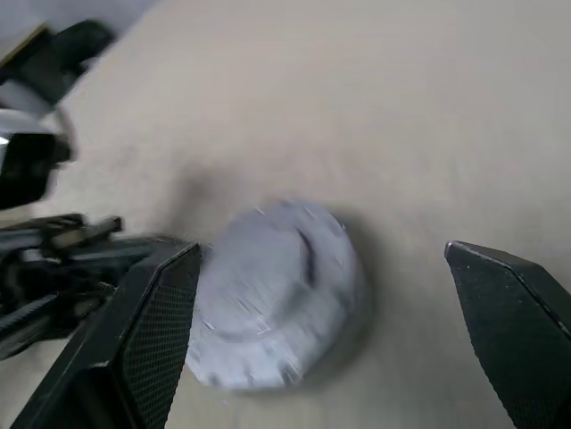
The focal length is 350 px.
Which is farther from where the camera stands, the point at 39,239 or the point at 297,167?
the point at 297,167

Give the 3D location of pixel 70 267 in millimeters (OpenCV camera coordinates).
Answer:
(-103, 26, 171)

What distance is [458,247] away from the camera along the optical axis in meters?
0.094

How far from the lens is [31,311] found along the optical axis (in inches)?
6.29

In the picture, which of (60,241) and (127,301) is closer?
(127,301)

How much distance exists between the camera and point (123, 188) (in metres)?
0.328

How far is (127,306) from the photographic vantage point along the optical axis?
65mm

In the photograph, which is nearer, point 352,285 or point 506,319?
point 506,319

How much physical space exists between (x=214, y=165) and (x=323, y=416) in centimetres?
20.4

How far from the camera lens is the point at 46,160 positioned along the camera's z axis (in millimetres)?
194

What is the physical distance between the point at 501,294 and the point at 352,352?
3.44 inches

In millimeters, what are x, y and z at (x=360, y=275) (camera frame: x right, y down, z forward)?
(35, 27, 157)

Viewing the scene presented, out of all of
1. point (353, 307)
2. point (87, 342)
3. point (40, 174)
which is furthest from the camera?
point (40, 174)

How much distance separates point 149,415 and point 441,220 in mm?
155

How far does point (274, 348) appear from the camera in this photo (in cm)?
13.9

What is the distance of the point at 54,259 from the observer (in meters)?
0.169

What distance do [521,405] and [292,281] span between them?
0.088m

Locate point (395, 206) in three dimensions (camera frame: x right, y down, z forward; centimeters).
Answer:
(6.2, -0.4, 19.0)

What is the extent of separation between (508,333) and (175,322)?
72mm

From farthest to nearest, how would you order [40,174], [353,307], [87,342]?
[40,174] → [353,307] → [87,342]

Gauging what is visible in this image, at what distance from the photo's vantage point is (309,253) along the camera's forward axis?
0.506ft

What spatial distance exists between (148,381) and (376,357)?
108 mm

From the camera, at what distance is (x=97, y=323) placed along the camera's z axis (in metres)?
0.063
